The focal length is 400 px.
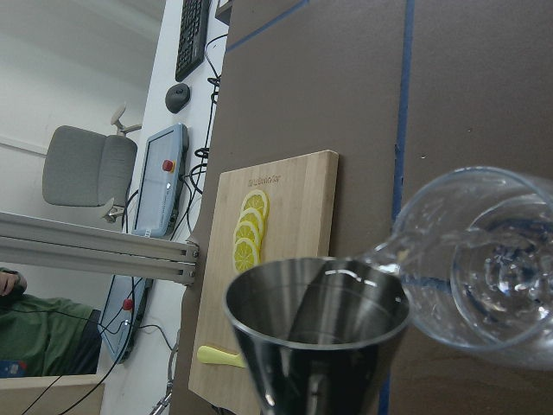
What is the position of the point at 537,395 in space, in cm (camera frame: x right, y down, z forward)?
(18.2, 12.9, 27.8)

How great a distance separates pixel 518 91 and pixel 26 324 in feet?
5.151

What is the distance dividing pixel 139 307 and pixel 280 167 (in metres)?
0.687

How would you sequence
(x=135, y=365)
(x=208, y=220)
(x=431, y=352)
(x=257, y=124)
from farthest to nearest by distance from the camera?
(x=135, y=365) > (x=208, y=220) > (x=257, y=124) > (x=431, y=352)

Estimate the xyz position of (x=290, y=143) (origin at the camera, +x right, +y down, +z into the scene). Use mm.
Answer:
(19, -92, 552)

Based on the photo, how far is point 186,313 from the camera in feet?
2.177

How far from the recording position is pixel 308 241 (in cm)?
46.1

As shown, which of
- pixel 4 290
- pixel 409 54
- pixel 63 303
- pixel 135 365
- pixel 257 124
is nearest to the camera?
pixel 409 54

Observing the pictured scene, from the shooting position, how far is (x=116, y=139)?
2.177 m

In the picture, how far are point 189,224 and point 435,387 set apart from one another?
70.5 cm

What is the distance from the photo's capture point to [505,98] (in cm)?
33.8

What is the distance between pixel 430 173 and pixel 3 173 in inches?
95.34

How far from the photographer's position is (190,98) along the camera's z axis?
1.108 metres

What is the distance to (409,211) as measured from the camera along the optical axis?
180mm

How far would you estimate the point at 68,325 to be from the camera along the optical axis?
1.419 meters

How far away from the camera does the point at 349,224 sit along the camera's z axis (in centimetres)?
44.0

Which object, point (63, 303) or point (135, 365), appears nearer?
point (135, 365)

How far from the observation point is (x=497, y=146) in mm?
335

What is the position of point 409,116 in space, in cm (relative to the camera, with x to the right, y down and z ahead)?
(13.5, -9.5, 40.9)

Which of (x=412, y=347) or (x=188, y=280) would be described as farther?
(x=188, y=280)

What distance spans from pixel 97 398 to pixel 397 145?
1.136 meters

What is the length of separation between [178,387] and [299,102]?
481 mm

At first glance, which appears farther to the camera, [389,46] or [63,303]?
[63,303]
